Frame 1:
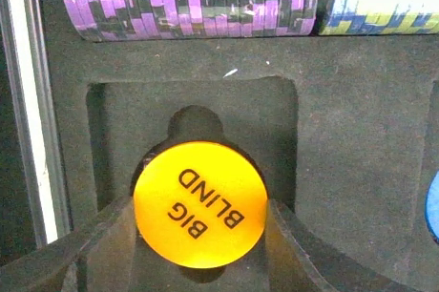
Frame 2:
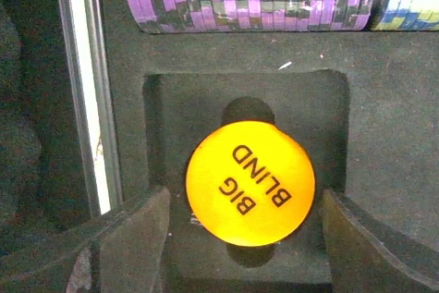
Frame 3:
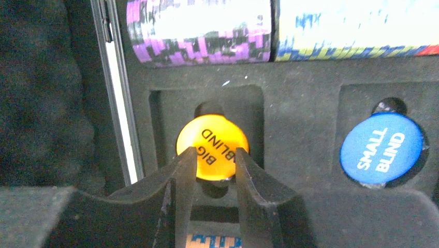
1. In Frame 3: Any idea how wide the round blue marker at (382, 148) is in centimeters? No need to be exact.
Around 5cm across.
